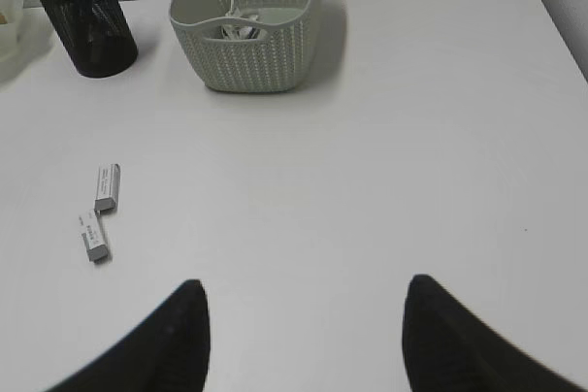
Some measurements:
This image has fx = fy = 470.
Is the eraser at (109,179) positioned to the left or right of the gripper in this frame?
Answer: Left
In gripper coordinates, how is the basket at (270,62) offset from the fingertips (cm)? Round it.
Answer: Left by 3 centimetres, up by 1 centimetre, forward by 41 centimetres
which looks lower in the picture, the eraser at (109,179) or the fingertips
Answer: The fingertips
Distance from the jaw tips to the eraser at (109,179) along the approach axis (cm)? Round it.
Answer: Approximately 33 centimetres
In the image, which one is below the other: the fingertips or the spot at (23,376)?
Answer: The spot at (23,376)
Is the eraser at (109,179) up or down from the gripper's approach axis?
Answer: Down
